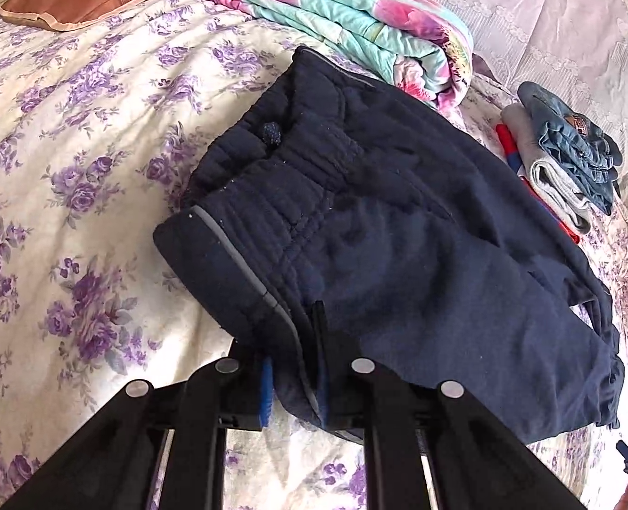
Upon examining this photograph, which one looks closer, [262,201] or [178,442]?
[178,442]

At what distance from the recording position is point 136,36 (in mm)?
188

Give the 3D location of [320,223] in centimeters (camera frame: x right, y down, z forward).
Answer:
(0.3, -1.5, 13.3)

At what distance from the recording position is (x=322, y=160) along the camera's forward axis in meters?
0.160

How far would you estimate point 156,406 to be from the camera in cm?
6.2

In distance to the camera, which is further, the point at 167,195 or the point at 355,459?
the point at 167,195

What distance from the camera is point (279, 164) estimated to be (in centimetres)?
14.0

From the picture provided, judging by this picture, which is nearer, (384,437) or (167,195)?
(384,437)

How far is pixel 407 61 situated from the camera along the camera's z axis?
0.294m

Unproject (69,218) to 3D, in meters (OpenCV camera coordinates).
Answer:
(-0.125, -0.017, 0.108)

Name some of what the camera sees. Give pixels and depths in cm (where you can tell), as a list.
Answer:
- purple-flowered quilt (36, 213)
- folded floral blanket (342, 20): 28.8 cm
- lace curtain (530, 1)

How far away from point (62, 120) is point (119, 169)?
0.254ft

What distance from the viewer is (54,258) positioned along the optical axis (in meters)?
0.097

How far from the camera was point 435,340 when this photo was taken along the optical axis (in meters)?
0.129

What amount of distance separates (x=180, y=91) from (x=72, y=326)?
0.176 meters

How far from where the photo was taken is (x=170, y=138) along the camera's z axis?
5.90 inches

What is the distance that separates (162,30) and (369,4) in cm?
25.4

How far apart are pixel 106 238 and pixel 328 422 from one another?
12.3cm
